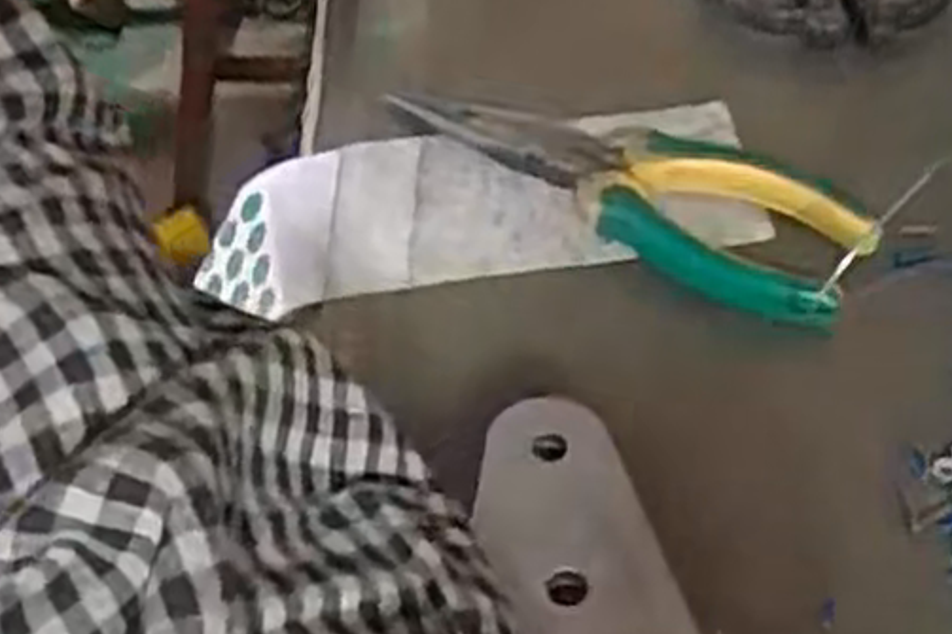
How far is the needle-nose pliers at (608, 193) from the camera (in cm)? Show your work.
Opposite edges: (389, 96), (839, 302)
Real span across the view ≈ 14.6 cm
Apparent span = √((839 - 389)² + (302 - 96)²) = 495 px
Focal length ≈ 1390 px
Depth = focal length × real span / apparent span = 1390 × 14.6 / 495 = 41.0 cm
